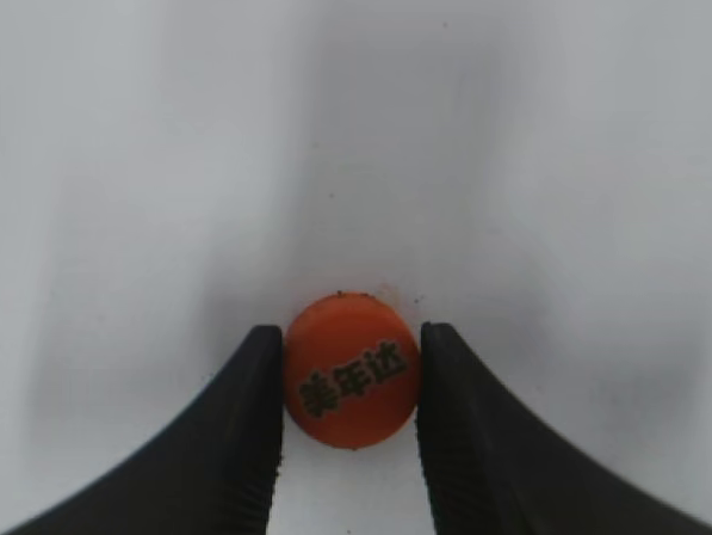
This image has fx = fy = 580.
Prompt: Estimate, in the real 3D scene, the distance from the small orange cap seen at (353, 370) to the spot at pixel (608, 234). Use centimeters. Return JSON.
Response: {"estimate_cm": 6.2}

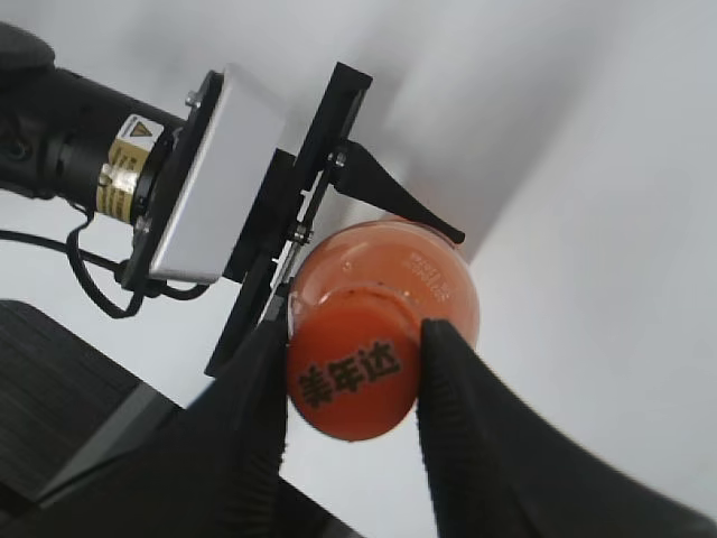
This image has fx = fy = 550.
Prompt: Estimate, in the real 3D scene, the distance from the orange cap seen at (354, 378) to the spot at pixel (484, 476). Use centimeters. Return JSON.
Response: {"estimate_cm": 4.9}

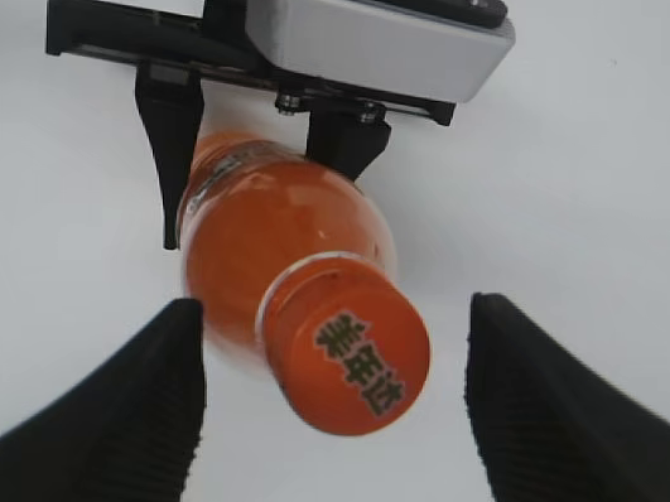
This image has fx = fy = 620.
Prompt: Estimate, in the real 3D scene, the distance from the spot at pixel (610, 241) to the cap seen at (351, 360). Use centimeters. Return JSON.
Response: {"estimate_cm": 34.1}

